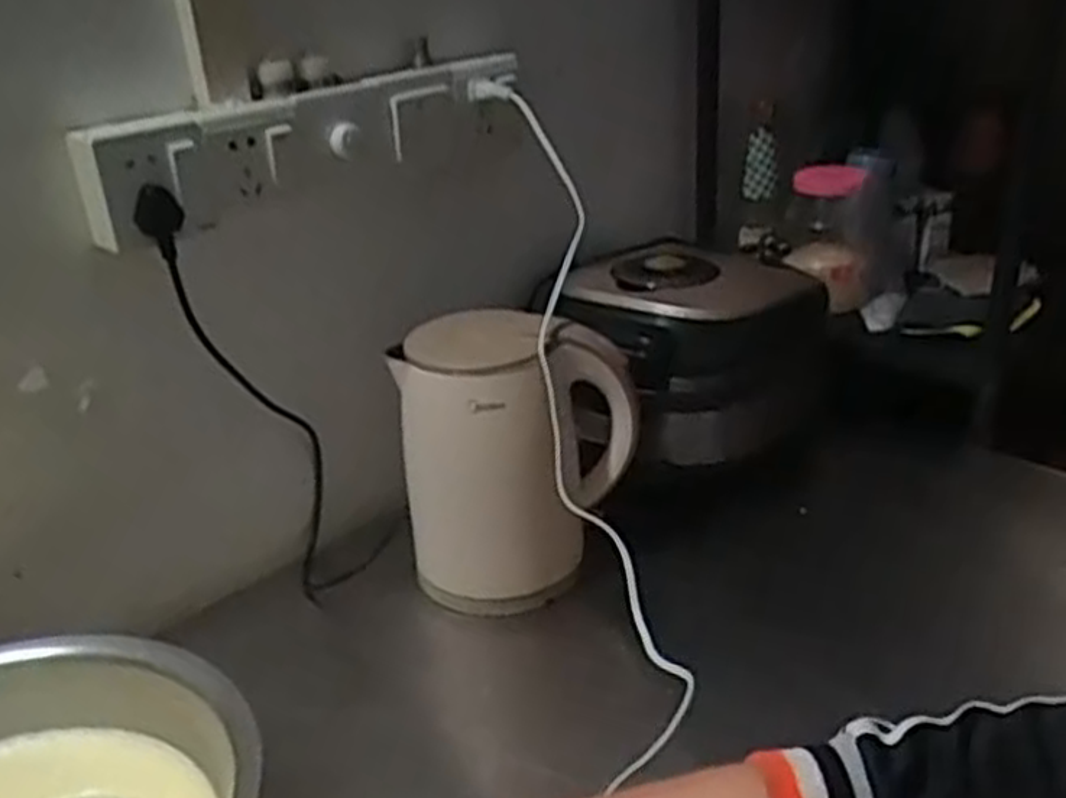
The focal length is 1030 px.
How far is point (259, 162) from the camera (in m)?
0.804
